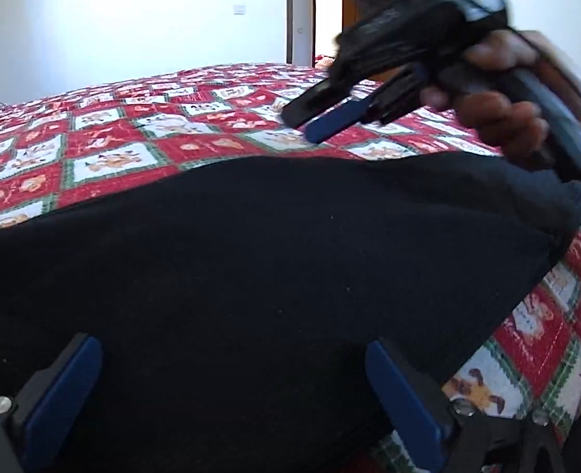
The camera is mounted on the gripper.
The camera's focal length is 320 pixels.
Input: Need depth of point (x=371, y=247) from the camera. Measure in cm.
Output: 15.6 centimeters
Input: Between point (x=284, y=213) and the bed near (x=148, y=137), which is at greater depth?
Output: the bed near (x=148, y=137)
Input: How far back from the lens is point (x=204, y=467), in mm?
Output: 73 millimeters
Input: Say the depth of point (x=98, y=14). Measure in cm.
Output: 147.6 centimeters
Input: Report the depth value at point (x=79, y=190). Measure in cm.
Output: 19.6 centimeters
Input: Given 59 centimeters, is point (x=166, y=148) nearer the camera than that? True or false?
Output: true
